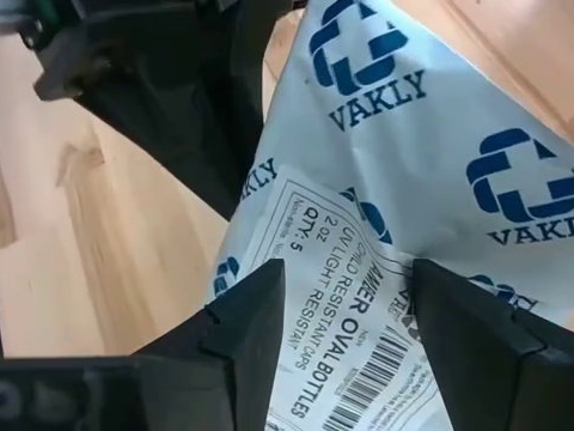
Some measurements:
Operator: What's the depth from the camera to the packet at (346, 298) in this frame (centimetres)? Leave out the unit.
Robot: 11.4
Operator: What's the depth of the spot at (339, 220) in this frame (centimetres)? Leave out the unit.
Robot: 11.2
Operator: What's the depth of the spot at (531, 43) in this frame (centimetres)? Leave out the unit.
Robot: 24.4
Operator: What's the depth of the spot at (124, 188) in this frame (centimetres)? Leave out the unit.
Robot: 27.7
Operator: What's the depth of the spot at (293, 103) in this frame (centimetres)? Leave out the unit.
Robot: 11.0
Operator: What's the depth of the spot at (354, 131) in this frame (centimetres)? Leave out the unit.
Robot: 10.3
